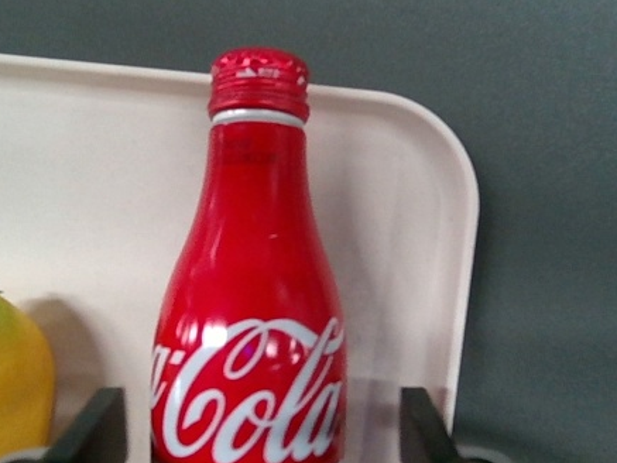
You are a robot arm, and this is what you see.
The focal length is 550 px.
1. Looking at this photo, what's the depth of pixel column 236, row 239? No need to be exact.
about 0.13 m
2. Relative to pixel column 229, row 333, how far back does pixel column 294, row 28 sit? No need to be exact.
about 0.07 m
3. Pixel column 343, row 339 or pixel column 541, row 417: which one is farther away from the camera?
pixel column 541, row 417
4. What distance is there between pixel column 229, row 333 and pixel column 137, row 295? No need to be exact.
about 0.07 m
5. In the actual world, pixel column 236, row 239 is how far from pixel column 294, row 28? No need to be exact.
about 0.10 m
